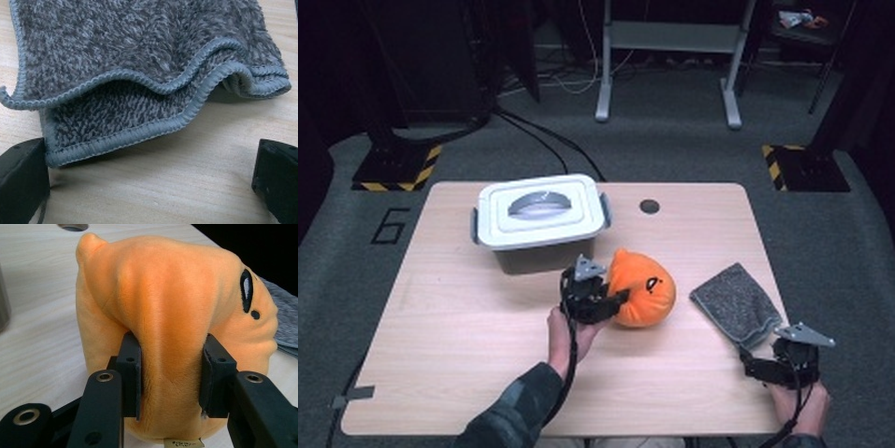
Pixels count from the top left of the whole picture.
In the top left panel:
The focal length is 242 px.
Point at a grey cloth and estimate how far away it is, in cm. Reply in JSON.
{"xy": [139, 73], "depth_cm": 7.8}
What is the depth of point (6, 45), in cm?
14.2
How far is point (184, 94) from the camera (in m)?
0.09
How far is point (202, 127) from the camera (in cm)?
11.6
